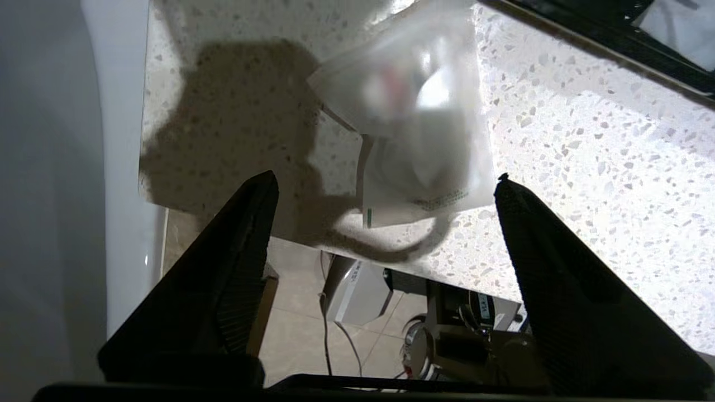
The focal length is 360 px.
The range from the camera to point x=600, y=104 is 15.7 centimetres.
Measured from the camera, point x=515, y=154 is 16.9 centimetres away.
From point x=600, y=104 to point x=515, y=154 it is 4.0 centimetres.
Relative to the camera, point x=342, y=234 sits at a depth of 19.1 centimetres.
Between point x=167, y=240 and point x=286, y=51, the more distant from the lens is point x=167, y=240.
Between point x=180, y=121 and point x=342, y=234, the distance is 9.3 centimetres.
